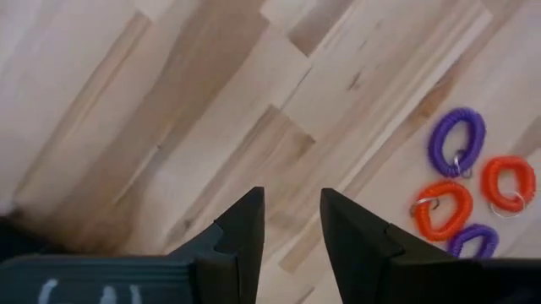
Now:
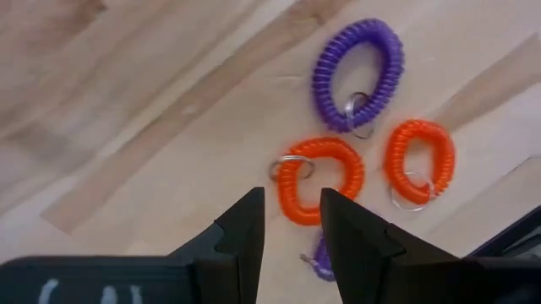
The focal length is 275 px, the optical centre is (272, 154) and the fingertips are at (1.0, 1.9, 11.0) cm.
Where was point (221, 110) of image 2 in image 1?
[375, 181]
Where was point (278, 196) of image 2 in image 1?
[417, 225]
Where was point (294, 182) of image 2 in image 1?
[428, 215]
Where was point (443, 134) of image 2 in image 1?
[521, 162]
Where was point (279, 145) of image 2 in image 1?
[414, 194]
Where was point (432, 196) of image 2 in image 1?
[524, 204]
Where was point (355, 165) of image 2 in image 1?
[465, 195]
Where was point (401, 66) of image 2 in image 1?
[484, 129]
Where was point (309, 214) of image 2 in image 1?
[440, 232]
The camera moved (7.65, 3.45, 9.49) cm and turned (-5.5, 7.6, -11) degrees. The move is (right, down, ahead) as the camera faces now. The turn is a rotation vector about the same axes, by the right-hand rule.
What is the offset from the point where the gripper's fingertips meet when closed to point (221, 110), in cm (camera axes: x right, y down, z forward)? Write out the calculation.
Same point in image 1: (375, 181)
Lens distortion: small
With the camera's turn undone = (375, 181) rotated by (5.5, -7.6, 11) degrees = (331, 169)
Parallax in x = 331 - 221 = 110 px
Pixels from centre = 331 - 272 = 59 px
Depth = (focal length · move right - pixels from centre · move ahead) / parallax = (275 · 7.65 - 59 · 9.49) / 110 = (2103.75 - 559.91) / 110 = 1543.84 / 110 = 14.0 cm
Right of the camera = (x - centre x) · depth / focal length = (221 - 272) · 14.0 / 275 = -2.6 cm
Down from the camera = (y - centre y) · depth / focal length = (110 - 154) · 14.0 / 275 = -2.2 cm
From the fingertips = (right, down, depth) - fingertips = (-2.6, -2.2, 14.0) - (1.0, 1.9, 11.0) = (-3.6, -4.1, 3.0) cm
If I closed now, would that point be between the fingertips? no
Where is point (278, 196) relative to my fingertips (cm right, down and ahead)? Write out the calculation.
Same point in image 1: (417, 225)
Lens distortion: small
With the camera's turn undone = (417, 225) rotated by (5.5, -7.6, 11) degrees = (358, 215)
Parallax in x = 358 - 278 = 80 px
Pixels from centre = 358 - 272 = 86 px
Depth = (focal length · move right - pixels from centre · move ahead) / parallax = (275 · 7.65 - 86 · 9.49) / 80 = (2103.75 - 816.14) / 80 = 1287.61 / 80 = 16.1 cm
Right of the camera = (x - centre x) · depth / focal length = (278 - 272) · 16.1 / 275 = 0.4 cm
Down from the camera = (y - centre y) · depth / focal length = (196 - 154) · 16.1 / 275 = 2.5 cm
From the fingertips = (right, down, depth) - fingertips = (0.4, 2.5, 16.1) - (1.0, 1.9, 11.0) = (-0.6, 0.6, 5.1) cm
If I closed now, would that point be between the fingertips? no
